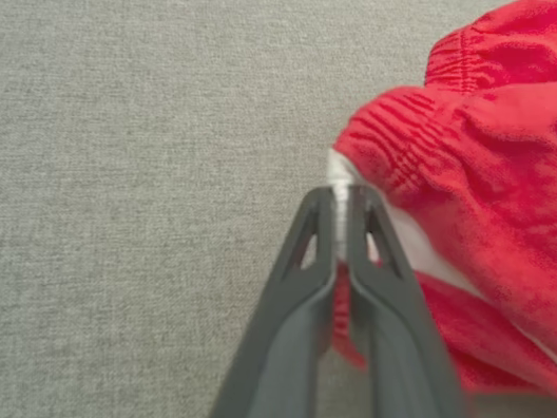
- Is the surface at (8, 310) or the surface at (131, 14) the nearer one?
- the surface at (8, 310)
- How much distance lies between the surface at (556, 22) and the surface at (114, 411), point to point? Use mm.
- approx. 205 mm
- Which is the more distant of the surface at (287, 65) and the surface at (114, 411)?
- the surface at (287, 65)
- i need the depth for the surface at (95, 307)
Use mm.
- approx. 158 mm
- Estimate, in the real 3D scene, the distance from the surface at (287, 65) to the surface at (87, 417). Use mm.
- approx. 167 mm
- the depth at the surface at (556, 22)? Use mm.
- approx. 190 mm
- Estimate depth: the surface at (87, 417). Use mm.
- approx. 141 mm
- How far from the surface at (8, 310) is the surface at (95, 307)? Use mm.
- approx. 23 mm
